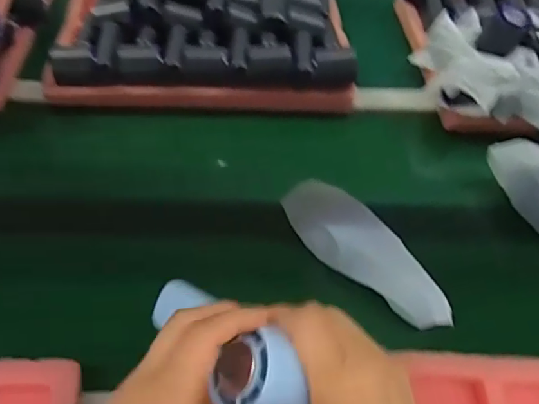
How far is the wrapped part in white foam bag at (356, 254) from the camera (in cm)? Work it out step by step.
Opposite edges: (297, 183), (447, 326)
True span ≈ 21.2 cm
Span in the image = √((447 - 297)² + (326 - 183)²) = 207 px
Focal length ≈ 490 px
Distance = focal length · true span / span in the image = 490 · 21.2 / 207 = 50.2 cm
